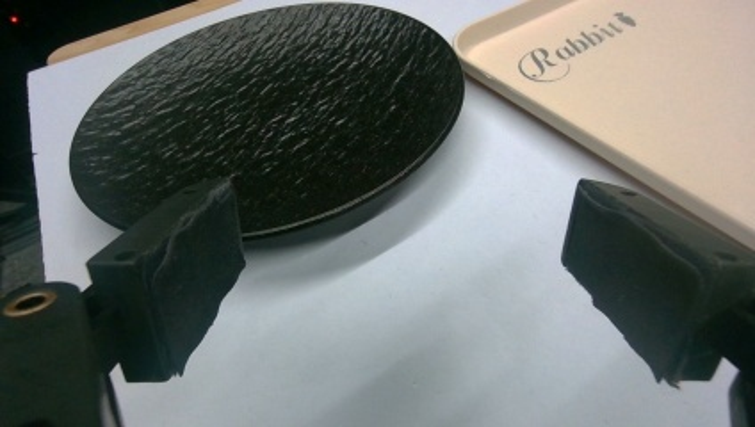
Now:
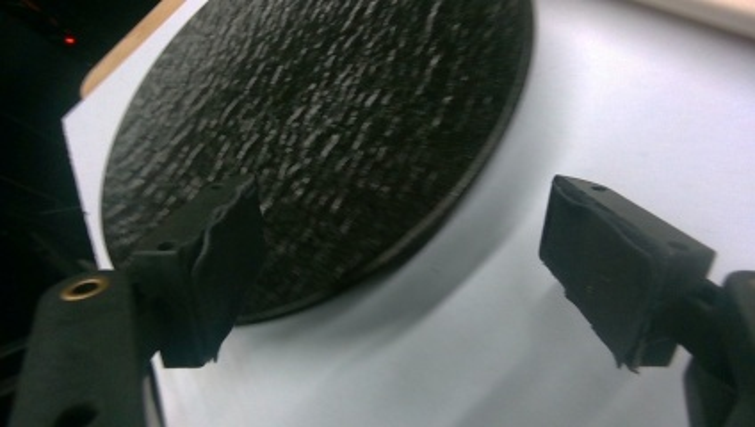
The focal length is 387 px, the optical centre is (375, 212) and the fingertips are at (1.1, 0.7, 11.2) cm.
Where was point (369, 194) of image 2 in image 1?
[326, 178]
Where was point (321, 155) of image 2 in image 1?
[291, 149]
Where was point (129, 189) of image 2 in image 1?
[104, 135]
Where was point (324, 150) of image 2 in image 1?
[295, 146]
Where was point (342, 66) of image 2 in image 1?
[322, 96]
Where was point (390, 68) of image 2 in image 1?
[359, 105]
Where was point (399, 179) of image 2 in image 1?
[352, 171]
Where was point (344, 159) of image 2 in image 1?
[310, 154]
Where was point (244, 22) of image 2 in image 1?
[247, 45]
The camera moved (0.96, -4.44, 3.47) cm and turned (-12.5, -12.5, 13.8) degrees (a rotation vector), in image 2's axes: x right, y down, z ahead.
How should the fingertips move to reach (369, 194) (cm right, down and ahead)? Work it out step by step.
In image 1: (326, 178)
Lens distortion: small
With the camera's turn undone = (326, 178) rotated by (12.5, 12.5, -13.8) degrees = (393, 94)
Parallax in y = 94 - 194 = -100 px
Pixels from centre = 94 - 212 = -118 px
Depth = (focal length * move down - pixels from centre * move ahead) / parallax = (387 * (-4.44) - (-118) * 3.47) / (-100) = (-1718.28 - (-409.46)) / (-100) = -1308.82 / (-100) = 13.1 cm
Right of the camera = (x - centre x) * depth / focal length = (369 - 375) * 13.1 / 387 = -0.2 cm
Down from the camera = (y - centre y) * depth / focal length = (194 - 212) * 13.1 / 387 = -0.6 cm
Offset = (right, down, depth) - fingertips = (-0.2, -0.6, 13.1) - (1.1, 0.7, 11.2) = (-1.3, -1.3, 1.9) cm
Is that point where the fingertips would close? no
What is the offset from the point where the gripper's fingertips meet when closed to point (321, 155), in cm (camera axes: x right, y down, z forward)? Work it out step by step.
In image 1: (291, 149)
Lens distortion: small
With the camera's turn undone = (291, 149) rotated by (12.5, 12.5, -13.8) degrees = (351, 74)
Parallax in y = 74 - 155 = -81 px
Pixels from centre = 74 - 212 = -138 px
Depth = (focal length * move down - pixels from centre * move ahead) / parallax = (387 * (-4.44) - (-138) * 3.47) / (-81) = (-1718.28 - (-478.86)) / (-81) = -1239.42 / (-81) = 15.3 cm
Right of the camera = (x - centre x) * depth / focal length = (321 - 375) * 15.3 / 387 = -2.1 cm
Down from the camera = (y - centre y) * depth / focal length = (155 - 212) * 15.3 / 387 = -2.3 cm
Offset = (right, down, depth) - fingertips = (-2.1, -2.3, 15.3) - (1.1, 0.7, 11.2) = (-3.2, -3.0, 4.1) cm
Is that point where the fingertips would close? no
